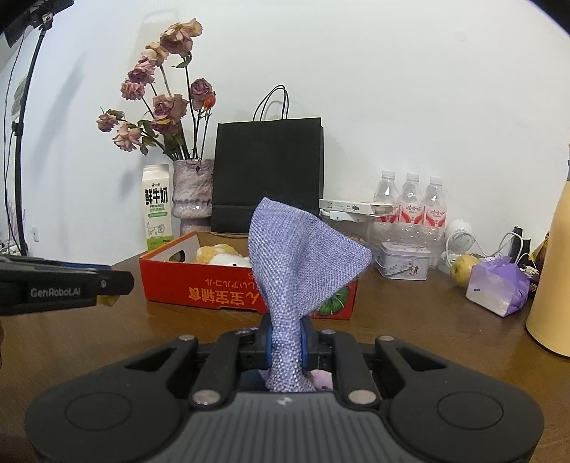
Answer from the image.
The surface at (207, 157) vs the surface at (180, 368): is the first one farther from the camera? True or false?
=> True
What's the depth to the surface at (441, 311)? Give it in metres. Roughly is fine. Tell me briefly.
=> The surface at (441, 311) sits 0.38 meters from the camera.
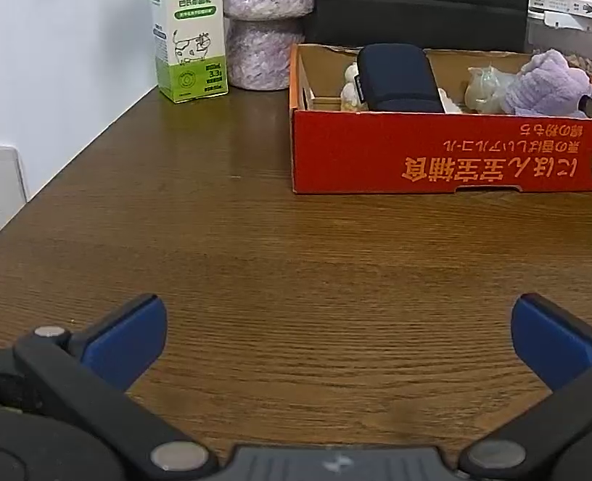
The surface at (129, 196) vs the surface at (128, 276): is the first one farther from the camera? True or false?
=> True
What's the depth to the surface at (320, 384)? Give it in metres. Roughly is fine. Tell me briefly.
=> The surface at (320, 384) sits 0.27 meters from the camera.
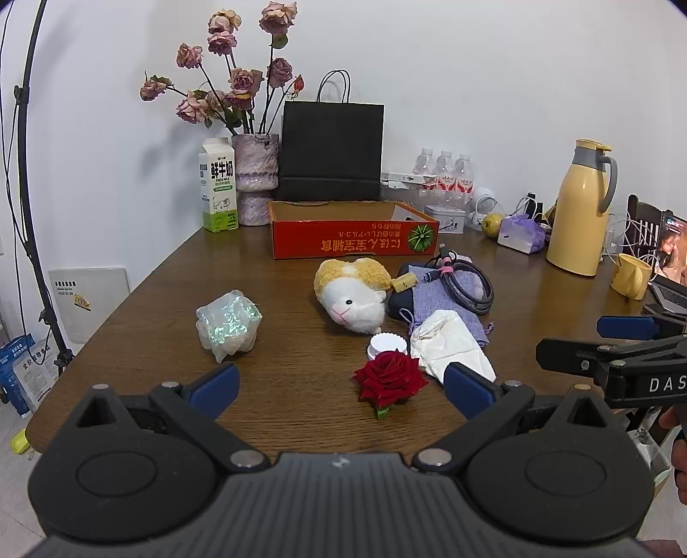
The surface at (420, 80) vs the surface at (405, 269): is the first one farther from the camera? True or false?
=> True
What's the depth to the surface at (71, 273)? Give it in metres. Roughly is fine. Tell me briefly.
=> The surface at (71, 273) sits 0.89 meters from the camera.
